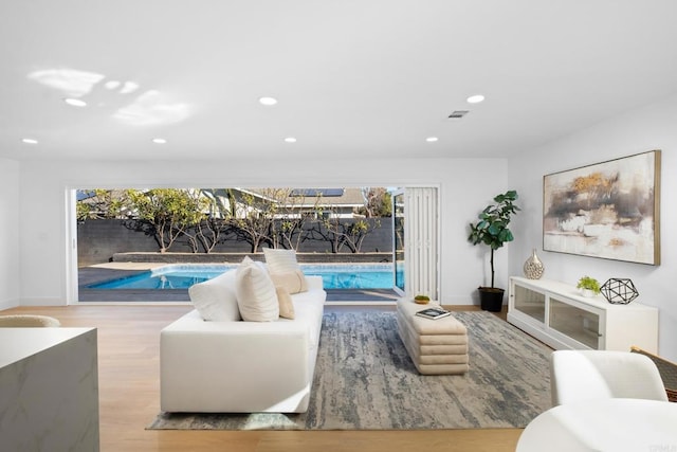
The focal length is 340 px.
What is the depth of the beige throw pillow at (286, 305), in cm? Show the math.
Opposite edges: (283, 287), (288, 319)
Actual size ≈ 27.7 cm
Size in the image = √((288 − 283)² + (319 − 287)²) = 32 px
Distance from the camera = focal length × actual size / size in the image = 340 × 27.7 / 32 = 294.3 cm
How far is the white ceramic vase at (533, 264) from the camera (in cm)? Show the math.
Opposite edges: (533, 249), (533, 279)
Actual size ≈ 37.9 cm
Size in the image = 279 − 249 = 30 px
Distance from the camera = focal length × actual size / size in the image = 340 × 37.9 / 30 = 429.5 cm
